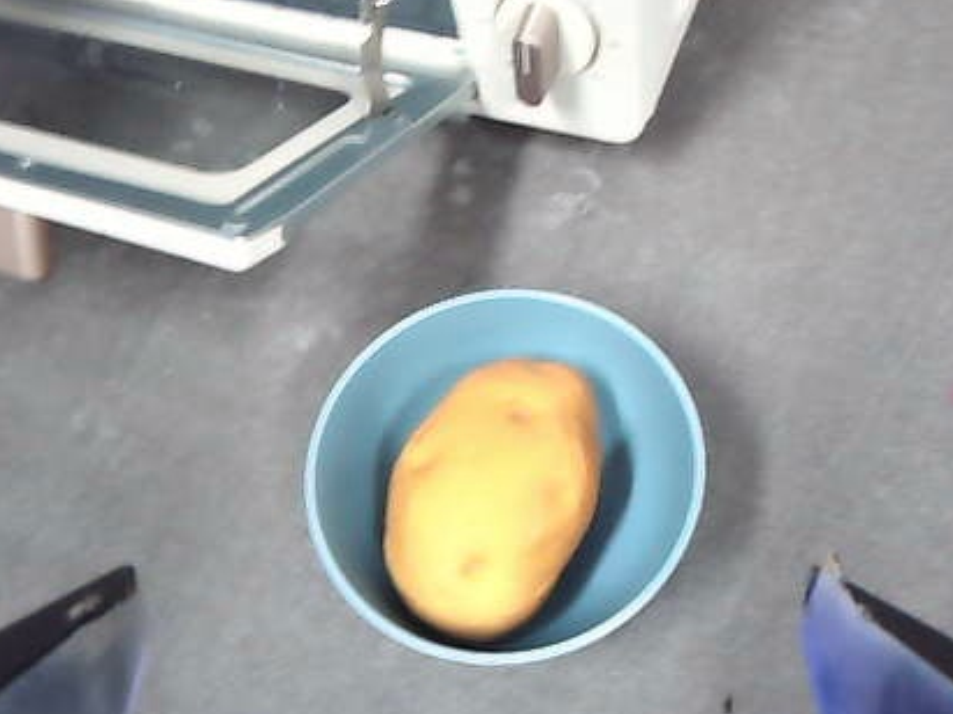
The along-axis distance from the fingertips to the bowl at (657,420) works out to 19 cm.
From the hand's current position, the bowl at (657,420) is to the right.
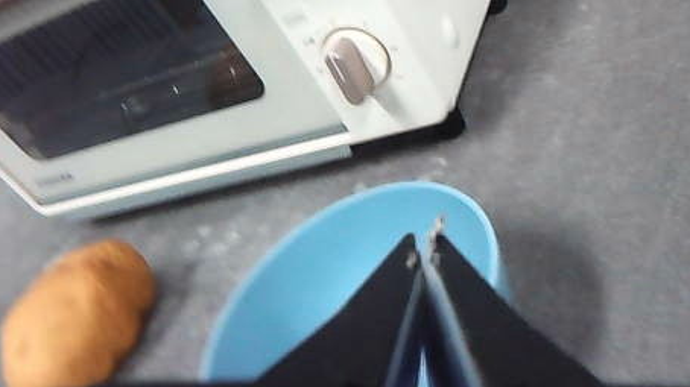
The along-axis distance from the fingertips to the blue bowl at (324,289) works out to 14 cm.
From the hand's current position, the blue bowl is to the left.
